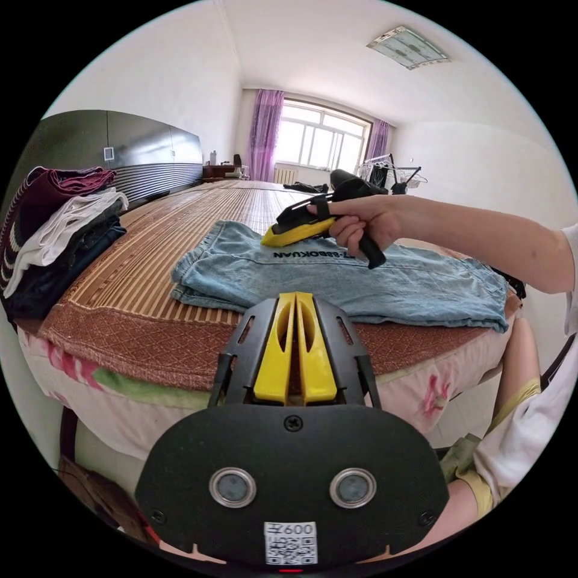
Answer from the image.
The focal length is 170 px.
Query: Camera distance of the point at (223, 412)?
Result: 5 cm, roughly.
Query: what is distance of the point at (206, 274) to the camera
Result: Somewhere near 25 cm.
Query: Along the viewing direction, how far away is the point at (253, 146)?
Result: Estimated at 373 cm.
